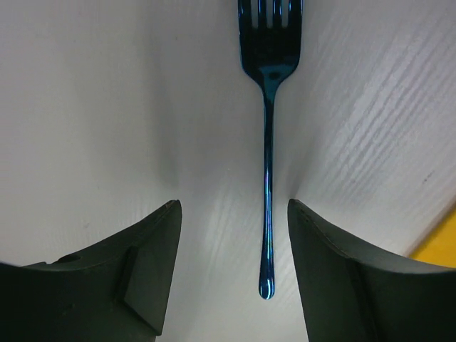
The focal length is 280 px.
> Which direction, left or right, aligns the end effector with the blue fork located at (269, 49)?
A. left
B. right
B
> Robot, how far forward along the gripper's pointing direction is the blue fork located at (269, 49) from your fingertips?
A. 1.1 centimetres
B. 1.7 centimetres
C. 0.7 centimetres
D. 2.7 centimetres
D
